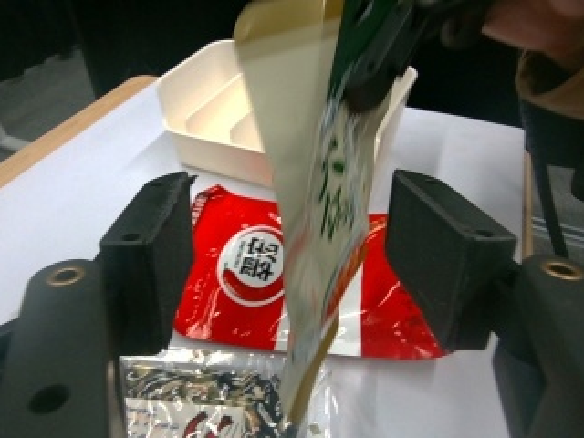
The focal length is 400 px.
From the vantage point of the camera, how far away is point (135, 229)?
0.078m

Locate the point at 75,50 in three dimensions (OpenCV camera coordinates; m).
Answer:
(-1.374, -1.074, 2.419)

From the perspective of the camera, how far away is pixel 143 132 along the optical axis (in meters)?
0.493

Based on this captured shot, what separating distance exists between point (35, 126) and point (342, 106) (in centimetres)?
206.5

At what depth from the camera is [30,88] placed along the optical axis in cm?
206.5

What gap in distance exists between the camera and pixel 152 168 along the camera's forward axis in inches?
17.18

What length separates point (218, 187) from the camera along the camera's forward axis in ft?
1.236

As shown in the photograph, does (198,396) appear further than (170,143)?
No

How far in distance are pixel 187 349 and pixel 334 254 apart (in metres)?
0.156

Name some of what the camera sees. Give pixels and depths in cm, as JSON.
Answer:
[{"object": "red foil packet", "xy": [245, 274], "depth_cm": 32.3}]

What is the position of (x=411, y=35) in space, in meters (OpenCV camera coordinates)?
(0.049, -0.076, 0.166)

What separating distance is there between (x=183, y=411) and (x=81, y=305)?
20.4cm

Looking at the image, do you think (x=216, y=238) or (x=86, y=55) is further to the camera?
(x=86, y=55)

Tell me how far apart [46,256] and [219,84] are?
0.892 ft

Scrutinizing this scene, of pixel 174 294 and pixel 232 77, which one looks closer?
pixel 174 294

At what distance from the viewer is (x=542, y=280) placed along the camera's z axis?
71 mm

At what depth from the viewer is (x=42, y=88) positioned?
2.065m

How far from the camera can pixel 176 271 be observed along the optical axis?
3.50 inches
